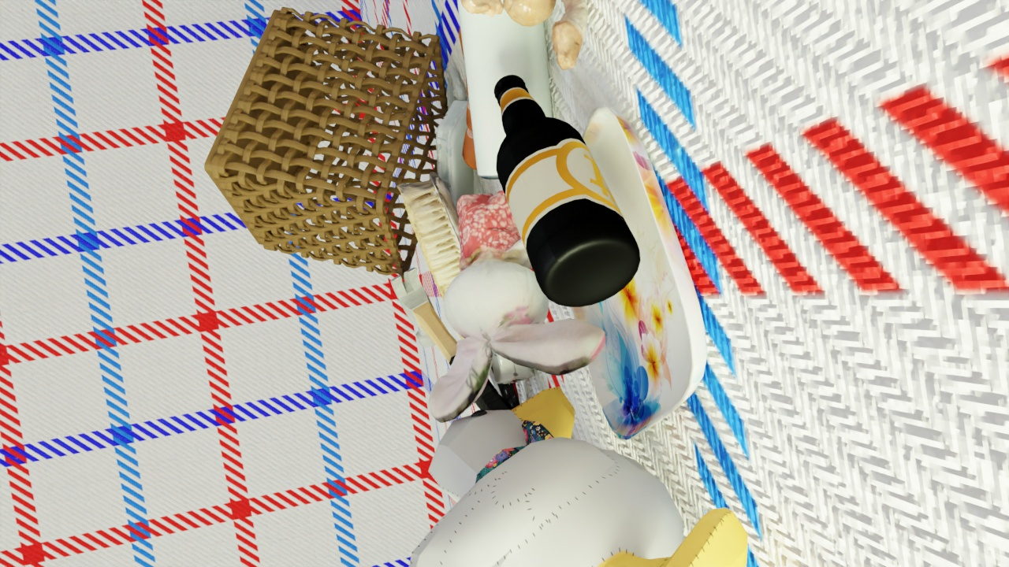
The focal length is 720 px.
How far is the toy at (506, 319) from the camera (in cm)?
55.8
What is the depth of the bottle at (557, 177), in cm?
45.3
